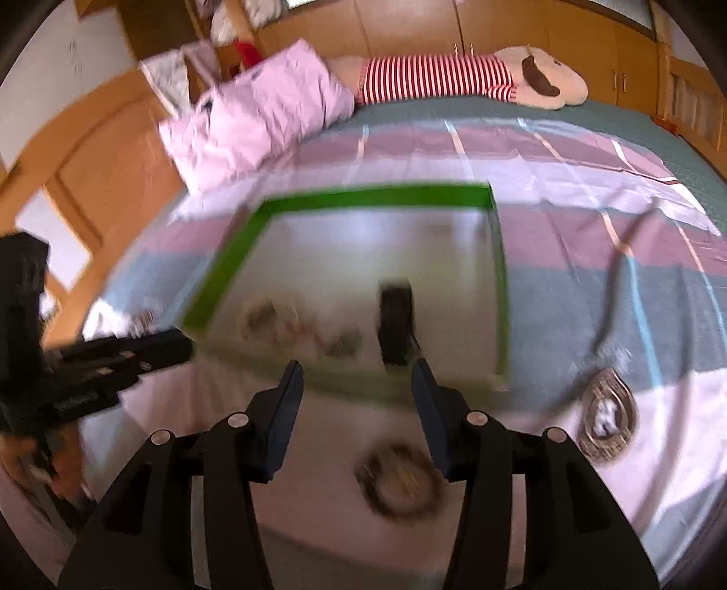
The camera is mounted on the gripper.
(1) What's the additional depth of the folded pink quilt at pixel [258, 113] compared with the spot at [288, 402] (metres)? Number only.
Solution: 0.469
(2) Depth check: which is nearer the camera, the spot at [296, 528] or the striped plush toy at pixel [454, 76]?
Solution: spot at [296, 528]
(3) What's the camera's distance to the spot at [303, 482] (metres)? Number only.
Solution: 0.185
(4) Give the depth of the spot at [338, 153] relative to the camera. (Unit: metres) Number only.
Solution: 0.543
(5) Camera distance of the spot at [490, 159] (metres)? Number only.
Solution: 0.406
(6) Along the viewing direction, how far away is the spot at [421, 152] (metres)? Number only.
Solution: 0.466
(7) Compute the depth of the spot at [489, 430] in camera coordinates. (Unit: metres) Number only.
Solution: 0.067
